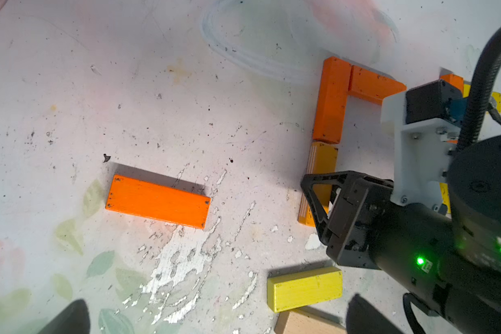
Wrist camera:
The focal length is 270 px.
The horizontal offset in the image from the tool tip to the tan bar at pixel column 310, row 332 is 101 mm to the right.
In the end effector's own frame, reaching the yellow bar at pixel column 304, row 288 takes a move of 93 mm to the right, 169 mm down and 135 mm forward.
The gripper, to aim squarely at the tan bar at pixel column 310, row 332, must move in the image down.
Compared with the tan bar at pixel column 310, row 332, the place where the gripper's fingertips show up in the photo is higher.
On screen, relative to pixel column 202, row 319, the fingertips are higher.
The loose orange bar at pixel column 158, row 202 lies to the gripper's left.
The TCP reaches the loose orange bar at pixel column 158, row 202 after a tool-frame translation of 52 mm to the left, 61 mm down and 133 mm forward.
